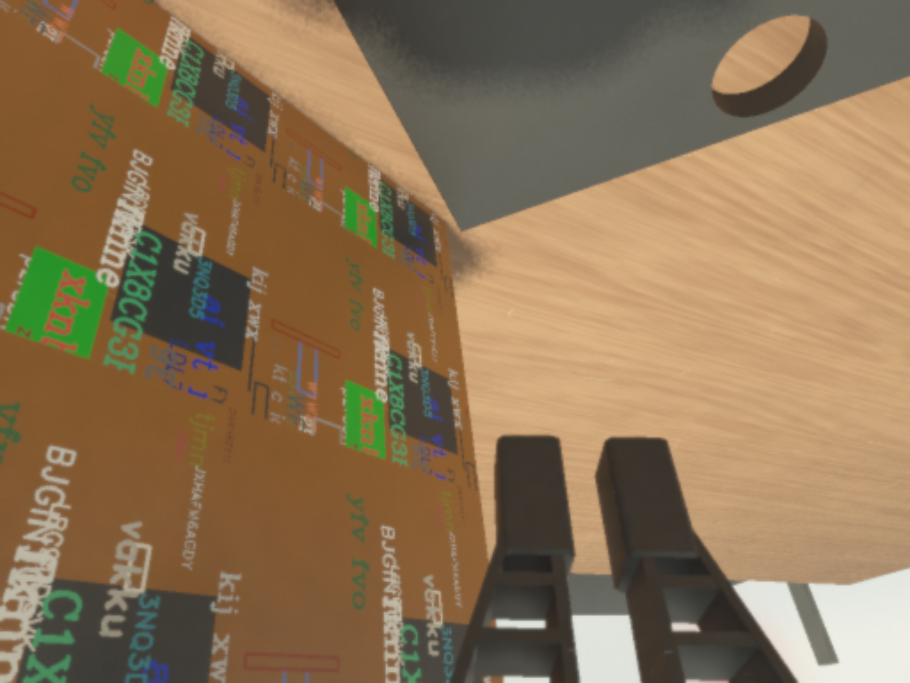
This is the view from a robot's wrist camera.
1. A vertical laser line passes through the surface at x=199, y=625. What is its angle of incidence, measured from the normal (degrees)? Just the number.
90
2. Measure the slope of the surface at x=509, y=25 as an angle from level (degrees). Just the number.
0
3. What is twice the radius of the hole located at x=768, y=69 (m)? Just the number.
0.034
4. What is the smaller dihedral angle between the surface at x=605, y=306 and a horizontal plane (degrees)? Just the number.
0
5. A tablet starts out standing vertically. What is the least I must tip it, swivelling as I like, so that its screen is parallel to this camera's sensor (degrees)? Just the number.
34
